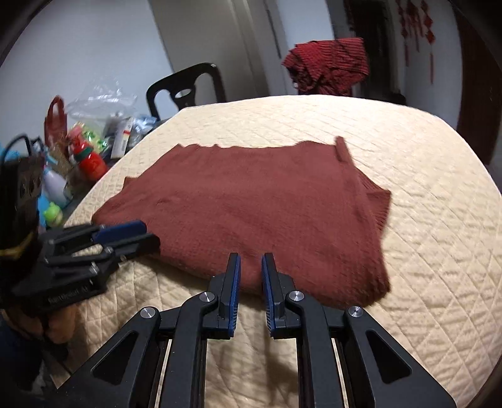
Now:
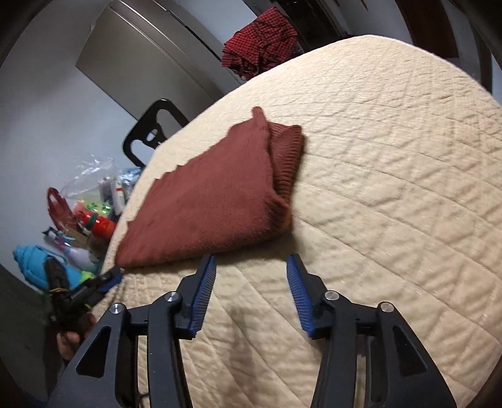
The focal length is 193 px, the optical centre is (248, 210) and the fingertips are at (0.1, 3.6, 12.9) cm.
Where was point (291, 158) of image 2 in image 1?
[380, 226]
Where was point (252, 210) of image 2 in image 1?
[346, 275]
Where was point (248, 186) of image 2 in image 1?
[340, 239]
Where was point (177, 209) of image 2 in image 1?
[214, 206]
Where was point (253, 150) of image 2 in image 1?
[346, 194]
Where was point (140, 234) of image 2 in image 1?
[143, 204]
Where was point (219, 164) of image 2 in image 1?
[288, 181]
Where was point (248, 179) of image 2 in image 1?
[341, 230]
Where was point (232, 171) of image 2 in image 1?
[313, 204]
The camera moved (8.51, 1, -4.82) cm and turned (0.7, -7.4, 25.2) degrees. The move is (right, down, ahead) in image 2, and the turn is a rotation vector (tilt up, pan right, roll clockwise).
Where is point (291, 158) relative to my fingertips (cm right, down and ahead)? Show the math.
In image 1: (380, 226)
Lens distortion: too large to triangulate
Depth ≈ 17.1 cm
Right of the camera ≈ 3.9 cm
Down from the camera ≈ -4.8 cm
Offset = (right, down, depth) - fingertips = (3.9, -4.8, 17.1) - (0.1, 3.6, 12.9) = (3.8, -8.4, 4.2) cm
If I closed now, would that point be between the fingertips? no
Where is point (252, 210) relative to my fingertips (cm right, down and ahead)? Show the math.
In image 1: (346, 275)
Lens distortion: too large to triangulate
Depth ≈ 14.5 cm
Right of the camera = (x - centre x) * depth / focal length = (252 - 248) * 14.5 / 193 = 0.3 cm
Down from the camera = (y - centre y) * depth / focal length = (210 - 210) * 14.5 / 193 = 0.0 cm
Offset = (right, down, depth) - fingertips = (0.3, 0.0, 14.5) - (0.1, 3.6, 12.9) = (0.2, -3.6, 1.6) cm
If I closed now, would that point be between the fingertips? no
